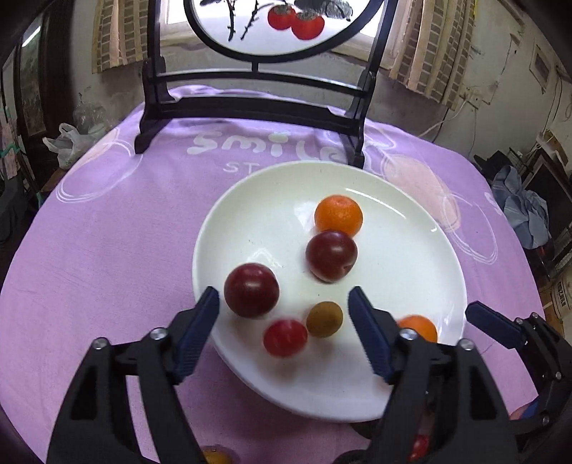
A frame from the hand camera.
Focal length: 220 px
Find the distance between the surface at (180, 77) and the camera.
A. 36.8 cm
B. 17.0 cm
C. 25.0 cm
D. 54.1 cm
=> C
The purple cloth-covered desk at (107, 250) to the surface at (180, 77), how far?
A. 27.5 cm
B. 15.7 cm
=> A
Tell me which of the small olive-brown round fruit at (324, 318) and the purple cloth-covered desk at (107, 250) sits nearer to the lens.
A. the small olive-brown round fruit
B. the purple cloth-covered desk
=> A
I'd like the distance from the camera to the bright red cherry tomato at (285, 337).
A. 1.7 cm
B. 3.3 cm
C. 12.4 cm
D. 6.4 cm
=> C
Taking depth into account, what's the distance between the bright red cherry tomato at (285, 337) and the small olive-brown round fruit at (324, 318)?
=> 3.3 cm.
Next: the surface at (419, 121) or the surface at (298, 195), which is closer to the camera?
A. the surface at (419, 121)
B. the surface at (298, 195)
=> B
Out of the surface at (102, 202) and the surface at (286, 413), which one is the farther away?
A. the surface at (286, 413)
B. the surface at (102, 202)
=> B
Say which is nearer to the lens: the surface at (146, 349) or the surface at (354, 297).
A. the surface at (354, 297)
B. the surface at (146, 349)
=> B
